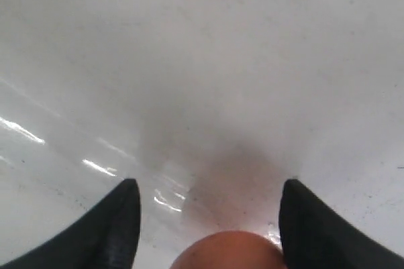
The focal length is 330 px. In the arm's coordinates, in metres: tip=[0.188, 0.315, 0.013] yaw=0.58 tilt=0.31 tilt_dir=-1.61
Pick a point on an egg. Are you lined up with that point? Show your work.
Egg: pixel (228, 263)
Where the gripper would land: (217, 182)
Error right in the picture: about 0.009 m
Error up in the picture: about -0.005 m
Picture right, in the arm's axes = (cos(yaw), sin(yaw)) = (cos(0.58), sin(0.58)) = (0.836, 0.548)
Picture up, in the arm's axes = (-sin(yaw), cos(yaw)) = (-0.548, 0.836)
Move = error right * picture right + error up * picture up = 0.009 * (0.836, 0.548) + (-0.005) * (-0.548, 0.836) = (0.010, 0.001) m
New position = tip + move = (0.188, 0.315) + (0.010, 0.001) = (0.198, 0.316) m
Length of the move = sqrt(0.010^2 + 0.001^2) = 0.010 m
Lined up (within 0.02 m)? 0.010 < 0.02, so yes
